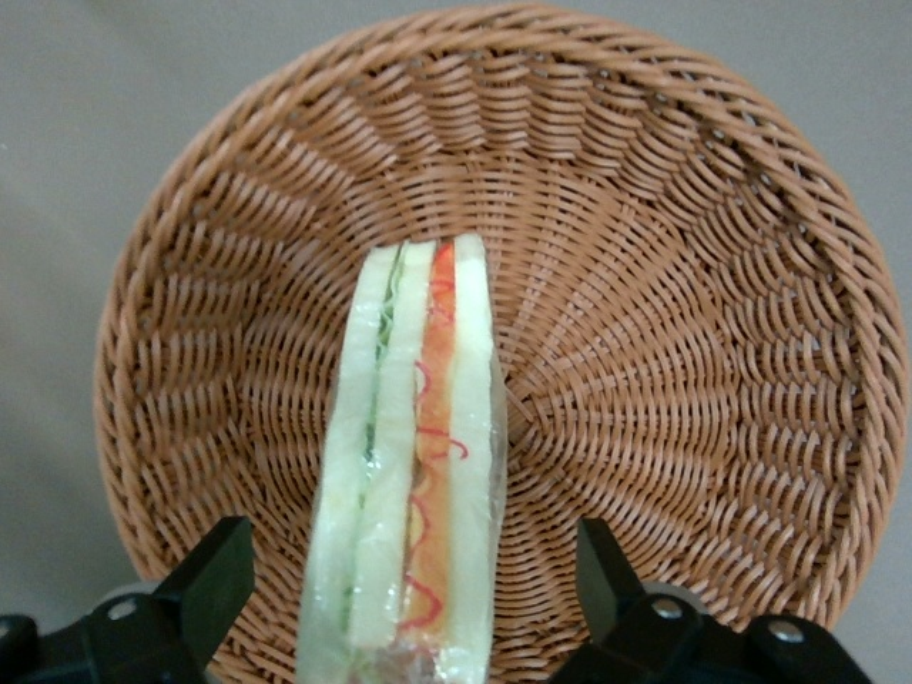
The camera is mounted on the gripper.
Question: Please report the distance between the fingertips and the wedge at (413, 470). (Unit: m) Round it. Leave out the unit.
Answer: 0.02

